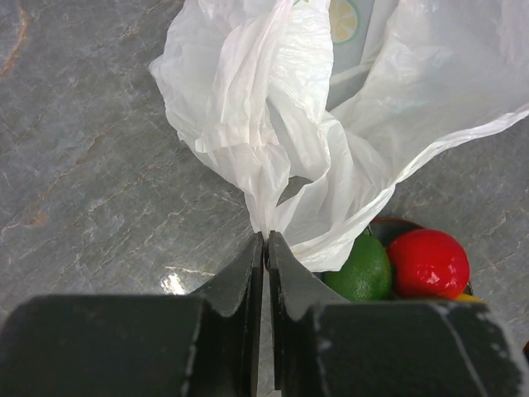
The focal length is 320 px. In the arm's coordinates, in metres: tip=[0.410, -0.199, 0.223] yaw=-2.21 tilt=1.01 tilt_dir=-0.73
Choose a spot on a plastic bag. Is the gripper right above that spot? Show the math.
Plastic bag: pixel (243, 69)
Going straight down, the gripper lands at: (265, 240)
Offset right in the image ≈ -0.010 m
Offset up in the image ≈ 0.095 m
Image right, in the arm's axes = (cos(yaw), sin(yaw)) = (cos(-2.21), sin(-2.21)) = (-0.597, -0.803)
Image up, in the arm's axes = (-sin(yaw), cos(yaw)) = (0.803, -0.597)
Move = offset right × image right + offset up × image up = -0.010 × (-0.597, -0.803) + 0.095 × (0.803, -0.597) = (0.082, -0.049) m
New position = tip + move = (0.410, -0.199) + (0.082, -0.049) = (0.492, -0.248) m
Distance to move = √(0.082² + (-0.049)²) = 0.096 m
Lined up (within 0.02 m)? 0.096 ≥ 0.02, so no
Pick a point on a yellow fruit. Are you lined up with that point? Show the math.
Yellow fruit: pixel (342, 12)
Going straight down, the gripper lands at: (265, 240)
Offset right in the image ≈ 0.121 m
Offset up in the image ≈ 0.275 m
Image right, in the arm's axes = (cos(yaw), sin(yaw)) = (cos(-2.21), sin(-2.21)) = (-0.597, -0.803)
Image up, in the arm's axes = (-sin(yaw), cos(yaw)) = (0.803, -0.597)
Move = offset right × image right + offset up × image up = 0.121 × (-0.597, -0.803) + 0.275 × (0.803, -0.597) = (0.149, -0.261) m
New position = tip + move = (0.410, -0.199) + (0.149, -0.261) = (0.559, -0.460) m
Distance to move = √(0.149² + (-0.261)²) = 0.301 m
Lined up (within 0.02 m)? 0.301 ≥ 0.02, so no
